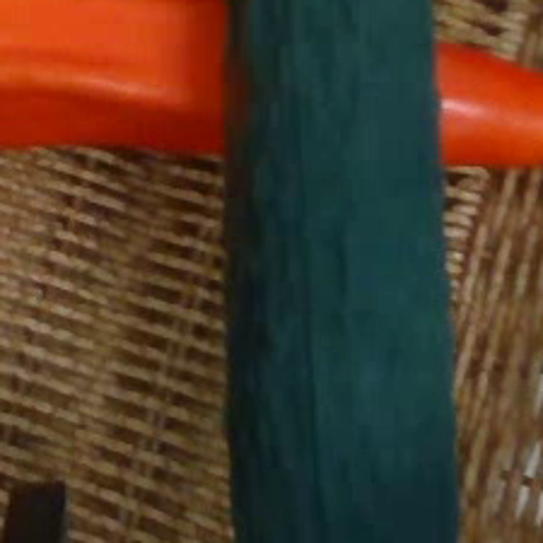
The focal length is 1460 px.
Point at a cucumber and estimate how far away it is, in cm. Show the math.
Pixel: (336, 249)
Endpoints: (227, 268), (444, 260)
Size in pixels = √((444 - 227)² + (268 - 260)²) = 217 px
Physical size ≈ 3.6 cm
Distance from the camera = focal length × physical size / size in pixels = 1460 × 3.6 / 217 = 24.2 cm
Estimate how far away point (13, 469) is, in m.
0.305
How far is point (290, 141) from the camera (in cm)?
24.7
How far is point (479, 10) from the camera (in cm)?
32.6
